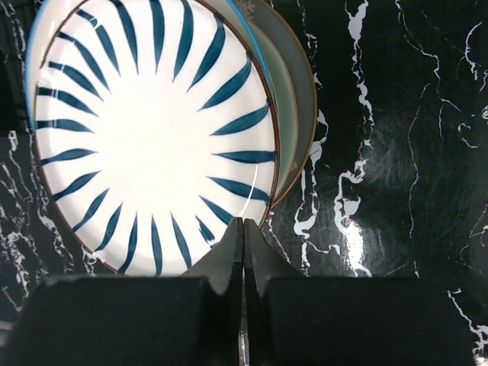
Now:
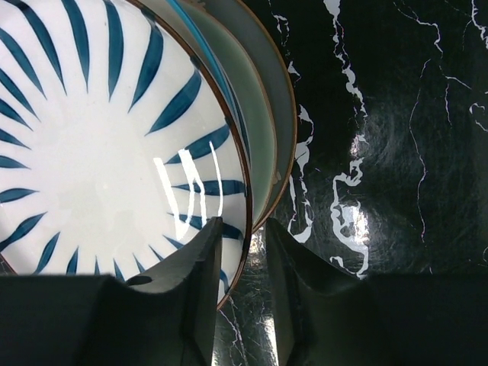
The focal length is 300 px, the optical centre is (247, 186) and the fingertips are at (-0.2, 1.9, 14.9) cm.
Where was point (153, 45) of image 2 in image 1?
[216, 41]
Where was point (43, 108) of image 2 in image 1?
[115, 83]
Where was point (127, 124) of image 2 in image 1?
[184, 101]
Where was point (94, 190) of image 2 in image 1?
[146, 154]
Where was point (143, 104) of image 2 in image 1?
[201, 86]
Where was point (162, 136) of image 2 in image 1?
[211, 112]
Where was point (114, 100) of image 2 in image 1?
[177, 81]
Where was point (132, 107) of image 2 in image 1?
[190, 87]
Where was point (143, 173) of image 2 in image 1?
[191, 142]
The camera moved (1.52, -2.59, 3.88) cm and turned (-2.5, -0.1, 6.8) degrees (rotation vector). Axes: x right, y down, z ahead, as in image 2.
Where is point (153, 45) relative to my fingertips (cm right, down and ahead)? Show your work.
Match in image 1: (216, 41)
Lens distortion: small
Corrected for the turn = (216, 41) rotated by (2.5, 0.1, -6.8) degrees = (198, 29)
Parallax in x = 198 - 153 = 45 px
Pixels from centre = 198 - 247 = -49 px
Depth = (focal length * move right - pixels from centre * move ahead) / parallax = (300 * 1.52 - (-49) * 3.88) / 45 = (456 - (-190.12)) / 45 = 646.12 / 45 = 14.4 cm
Right of the camera = (x - centre x) * depth / focal length = (153 - 247) * 14.4 / 300 = -4.5 cm
Down from the camera = (y - centre y) * depth / focal length = (45 - 186) * 14.4 / 300 = -6.8 cm
From the fingertips = (right, down, depth) - fingertips = (-4.5, -6.8, 14.4) - (-0.2, 1.9, 14.9) = (-4.3, -8.7, -0.5) cm
Between the fingers? no
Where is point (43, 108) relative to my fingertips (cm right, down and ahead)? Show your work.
Match in image 1: (115, 83)
Lens distortion: small
Corrected for the turn = (115, 83) rotated by (2.5, 0.1, -6.8) degrees = (101, 85)
Parallax in x = 101 - 43 = 58 px
Pixels from centre = 101 - 247 = -146 px
Depth = (focal length * move right - pixels from centre * move ahead) / parallax = (300 * 1.52 - (-146) * 3.88) / 58 = (456 - (-566.48)) / 58 = 1022.48 / 58 = 17.6 cm
Right of the camera ≈ -12.2 cm
Down from the camera ≈ -4.6 cm
From the fingertips = (right, down, depth) - fingertips = (-12.2, -4.6, 17.6) - (-0.2, 1.9, 14.9) = (-12.0, -6.5, 2.7) cm
Between the fingers? no
